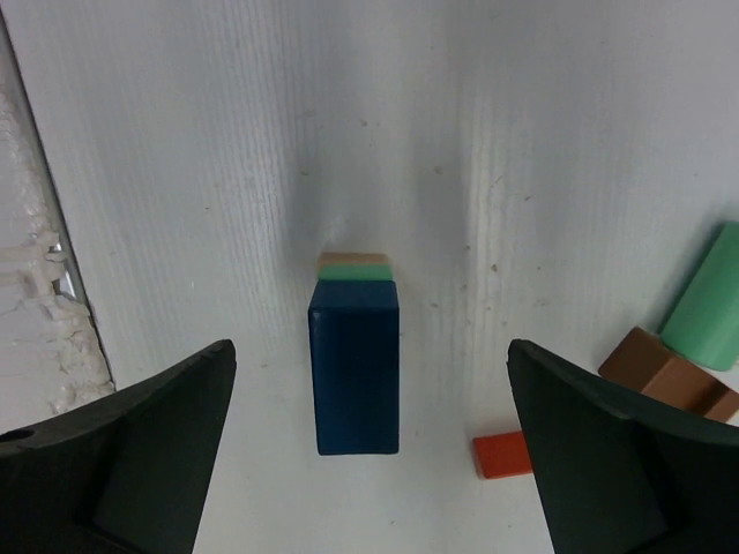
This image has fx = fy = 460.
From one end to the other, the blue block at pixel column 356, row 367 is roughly 6.1cm.
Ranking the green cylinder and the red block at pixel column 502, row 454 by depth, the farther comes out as the red block.
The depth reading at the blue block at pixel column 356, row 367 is 15.2cm.
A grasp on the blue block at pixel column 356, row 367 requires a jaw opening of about 2.9cm.
